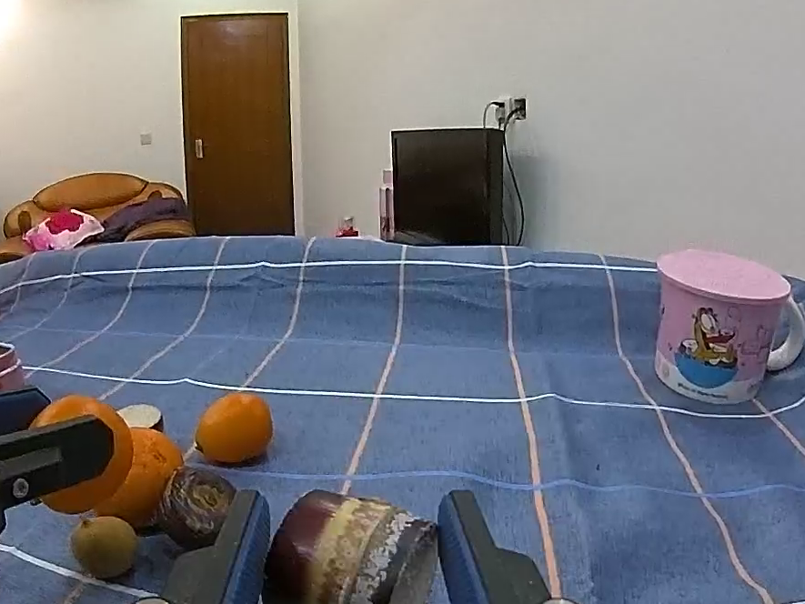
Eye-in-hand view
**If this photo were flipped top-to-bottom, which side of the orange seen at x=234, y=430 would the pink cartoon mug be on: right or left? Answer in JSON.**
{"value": "right"}

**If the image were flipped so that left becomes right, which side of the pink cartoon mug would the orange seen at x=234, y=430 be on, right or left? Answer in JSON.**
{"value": "right"}

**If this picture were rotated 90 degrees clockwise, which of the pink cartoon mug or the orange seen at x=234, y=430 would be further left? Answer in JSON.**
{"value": "the orange"}

